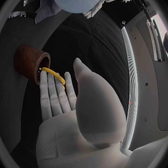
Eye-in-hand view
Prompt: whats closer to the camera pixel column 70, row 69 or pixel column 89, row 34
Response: Pixel column 70, row 69.

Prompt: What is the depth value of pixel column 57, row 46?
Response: ~55 centimetres.

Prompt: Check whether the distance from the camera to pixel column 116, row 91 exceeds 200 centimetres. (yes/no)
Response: No.

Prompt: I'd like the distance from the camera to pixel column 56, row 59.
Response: ~53 centimetres.

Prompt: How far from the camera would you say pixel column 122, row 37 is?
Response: ~150 centimetres.

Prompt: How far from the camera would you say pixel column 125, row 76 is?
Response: ~111 centimetres.

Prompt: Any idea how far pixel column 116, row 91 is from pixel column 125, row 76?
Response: ~57 centimetres.

